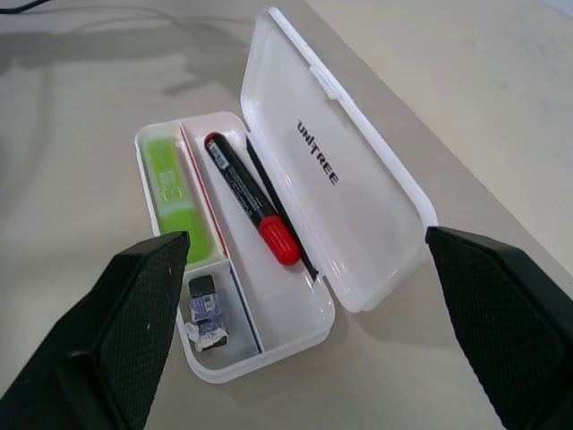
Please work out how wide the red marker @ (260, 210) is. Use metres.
Close to 0.017m.
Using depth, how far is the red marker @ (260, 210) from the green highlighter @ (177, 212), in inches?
Roughly 2.2in.
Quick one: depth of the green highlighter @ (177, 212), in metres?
Close to 0.238m.
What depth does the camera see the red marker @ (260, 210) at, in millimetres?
I'd say 243mm.
